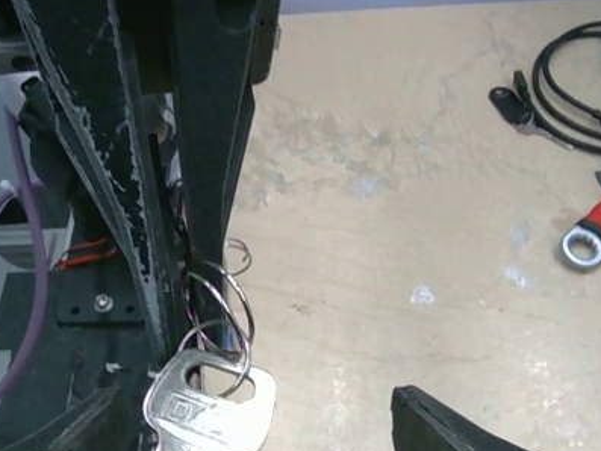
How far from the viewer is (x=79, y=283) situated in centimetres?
47.6

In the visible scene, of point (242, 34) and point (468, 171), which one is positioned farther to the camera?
point (468, 171)

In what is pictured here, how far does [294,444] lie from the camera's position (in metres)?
0.411

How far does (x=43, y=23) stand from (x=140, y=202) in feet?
0.122

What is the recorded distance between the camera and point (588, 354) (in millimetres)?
443

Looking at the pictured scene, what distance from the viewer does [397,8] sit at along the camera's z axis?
0.679 meters

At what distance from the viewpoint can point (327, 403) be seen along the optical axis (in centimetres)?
42.8

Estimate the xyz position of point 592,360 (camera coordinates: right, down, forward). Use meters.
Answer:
(0.193, 0.090, 0.440)

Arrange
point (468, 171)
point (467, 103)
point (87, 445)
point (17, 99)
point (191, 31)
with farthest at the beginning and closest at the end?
point (467, 103), point (468, 171), point (17, 99), point (191, 31), point (87, 445)

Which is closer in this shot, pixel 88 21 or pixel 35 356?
pixel 88 21

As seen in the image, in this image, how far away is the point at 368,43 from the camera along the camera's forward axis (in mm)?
647

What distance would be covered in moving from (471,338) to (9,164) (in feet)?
1.325

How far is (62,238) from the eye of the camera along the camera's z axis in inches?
19.63

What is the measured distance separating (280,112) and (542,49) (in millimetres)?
253

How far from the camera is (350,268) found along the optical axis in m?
0.492

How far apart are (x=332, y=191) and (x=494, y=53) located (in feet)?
0.734

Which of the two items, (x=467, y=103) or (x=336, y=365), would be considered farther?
(x=467, y=103)

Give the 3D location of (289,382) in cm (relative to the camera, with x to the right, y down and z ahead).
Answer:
(-0.8, 10.5, 43.8)

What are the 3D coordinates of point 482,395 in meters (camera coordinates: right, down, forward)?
(0.118, 0.111, 0.428)

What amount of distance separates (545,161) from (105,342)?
374mm

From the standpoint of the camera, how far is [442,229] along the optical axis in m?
0.509

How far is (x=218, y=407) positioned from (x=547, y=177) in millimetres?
465

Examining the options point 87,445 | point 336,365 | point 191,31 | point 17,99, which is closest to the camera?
point 87,445
